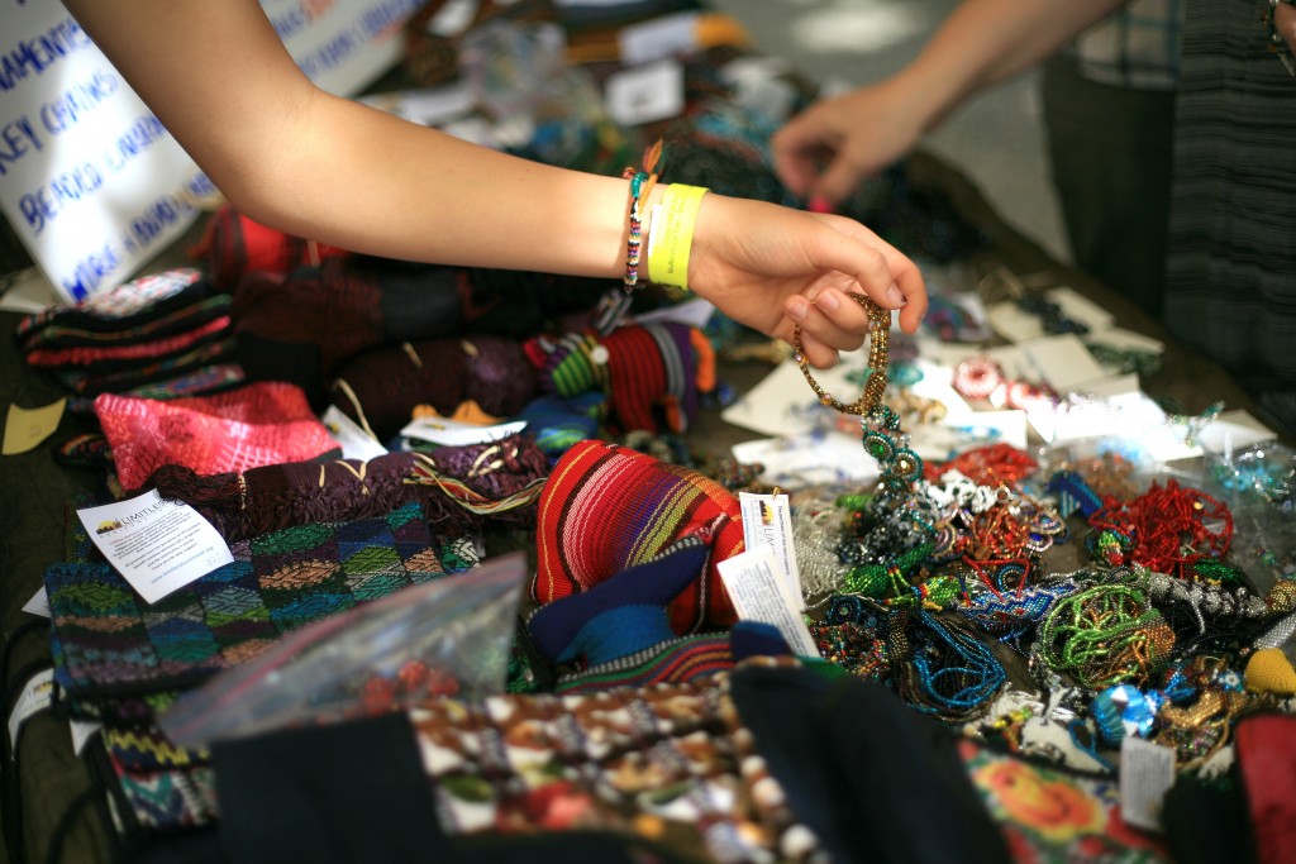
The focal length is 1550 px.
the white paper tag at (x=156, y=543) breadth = 0.049 m.
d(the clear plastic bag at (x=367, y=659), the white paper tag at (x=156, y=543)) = 0.181 m.
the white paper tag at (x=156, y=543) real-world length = 0.080 m.
